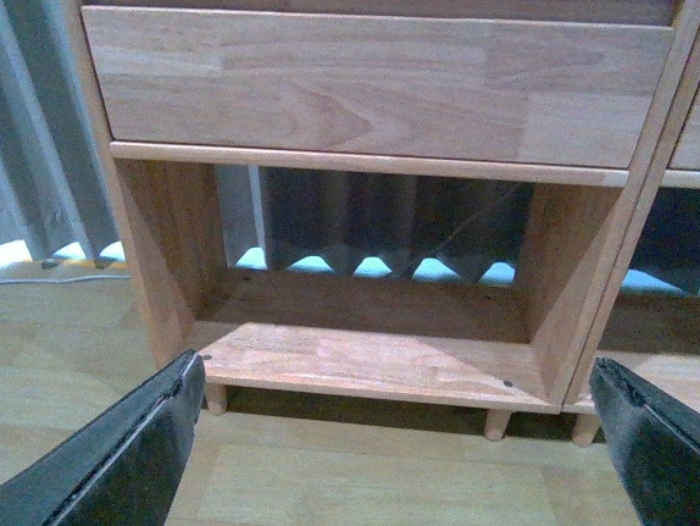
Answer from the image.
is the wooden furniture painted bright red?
no, it's a natural light wood colour.
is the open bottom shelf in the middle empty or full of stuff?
it's empty
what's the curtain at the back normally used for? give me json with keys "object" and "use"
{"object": "curtain", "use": "blocking light and giving privacy"}
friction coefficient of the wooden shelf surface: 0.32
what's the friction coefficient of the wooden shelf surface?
the wooden shelf surface has a friction coefficient of 0.32.
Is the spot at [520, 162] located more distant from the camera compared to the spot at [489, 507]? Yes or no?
No.
